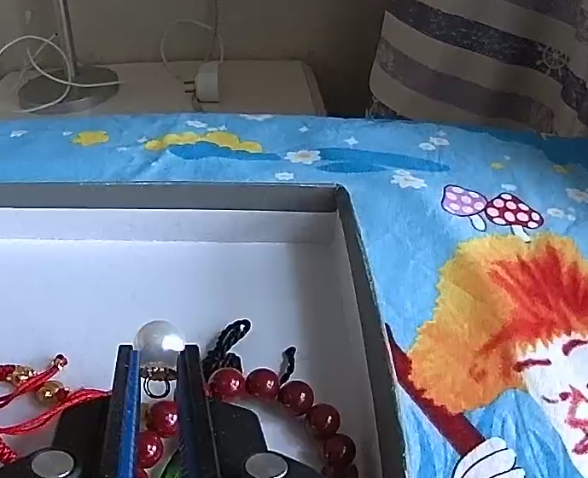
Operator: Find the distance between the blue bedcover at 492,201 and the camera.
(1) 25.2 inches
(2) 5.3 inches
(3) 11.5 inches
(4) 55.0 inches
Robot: (3)
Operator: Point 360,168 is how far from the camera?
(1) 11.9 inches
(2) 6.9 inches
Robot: (1)
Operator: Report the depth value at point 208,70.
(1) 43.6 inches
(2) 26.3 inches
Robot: (2)
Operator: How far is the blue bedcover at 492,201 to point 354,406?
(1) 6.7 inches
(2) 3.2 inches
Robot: (1)
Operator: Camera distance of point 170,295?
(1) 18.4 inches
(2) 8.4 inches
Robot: (2)
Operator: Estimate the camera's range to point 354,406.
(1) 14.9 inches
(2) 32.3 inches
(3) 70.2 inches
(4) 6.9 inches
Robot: (4)
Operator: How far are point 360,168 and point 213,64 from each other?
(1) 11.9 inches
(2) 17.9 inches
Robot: (2)
